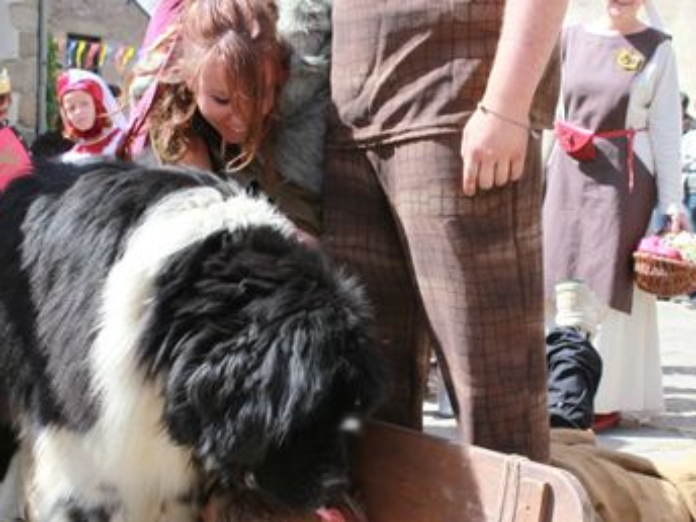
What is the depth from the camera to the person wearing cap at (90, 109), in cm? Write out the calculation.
Edge pixels: (88, 71), (88, 160)
Real size across the line of sight ≈ 37.7 cm
Apparent size = 160 - 71 = 89 px
Focal length ≈ 1110 px
Distance = focal length · real size / apparent size = 1110 · 37.7 / 89 = 470.2 cm
